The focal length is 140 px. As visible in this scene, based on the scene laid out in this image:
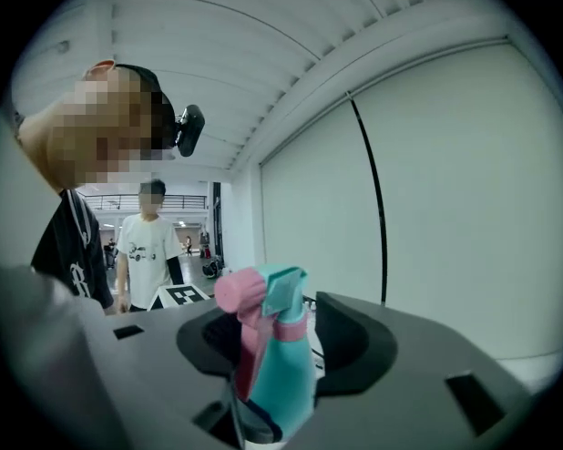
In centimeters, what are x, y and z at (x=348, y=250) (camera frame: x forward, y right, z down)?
(110.6, 57.7, 21.7)

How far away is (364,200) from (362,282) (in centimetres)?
67.3

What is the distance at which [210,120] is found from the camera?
1.530m

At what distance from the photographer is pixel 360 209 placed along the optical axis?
3.308 feet

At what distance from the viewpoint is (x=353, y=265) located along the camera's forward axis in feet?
3.484

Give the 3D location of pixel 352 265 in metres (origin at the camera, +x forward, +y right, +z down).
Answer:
(1.077, 0.604, 0.348)

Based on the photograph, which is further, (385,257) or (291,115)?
(291,115)

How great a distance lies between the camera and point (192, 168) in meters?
2.621

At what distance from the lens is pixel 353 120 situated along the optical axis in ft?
3.170

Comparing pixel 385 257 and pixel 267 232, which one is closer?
pixel 385 257

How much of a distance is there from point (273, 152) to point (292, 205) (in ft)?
3.158

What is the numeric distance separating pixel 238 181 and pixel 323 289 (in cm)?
256.8

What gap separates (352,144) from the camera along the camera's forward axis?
101.2 cm

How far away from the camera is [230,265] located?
3533 mm

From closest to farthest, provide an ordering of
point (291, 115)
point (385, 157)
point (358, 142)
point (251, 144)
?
point (385, 157) < point (358, 142) < point (291, 115) < point (251, 144)

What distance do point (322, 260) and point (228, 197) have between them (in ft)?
9.970

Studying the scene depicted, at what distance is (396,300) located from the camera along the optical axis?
2.438ft

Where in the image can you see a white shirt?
(146, 257)
